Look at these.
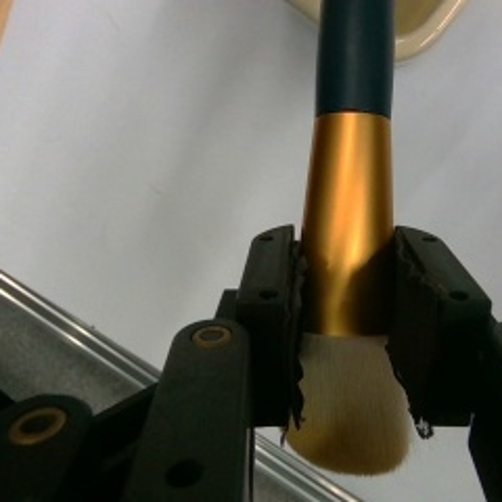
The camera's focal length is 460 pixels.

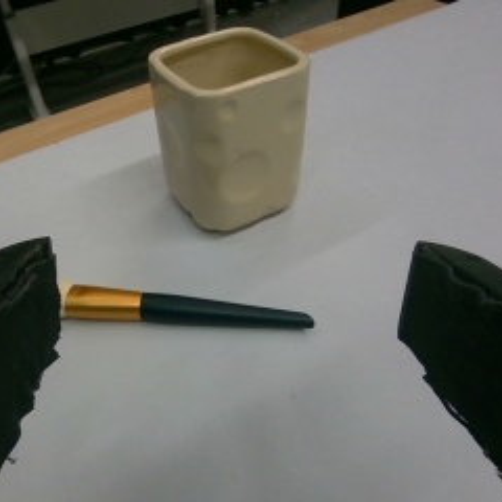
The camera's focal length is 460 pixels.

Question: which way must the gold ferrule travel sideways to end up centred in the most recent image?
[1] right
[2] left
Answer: [1] right

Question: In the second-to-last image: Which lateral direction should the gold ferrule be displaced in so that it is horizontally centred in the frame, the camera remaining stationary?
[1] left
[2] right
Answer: [1] left

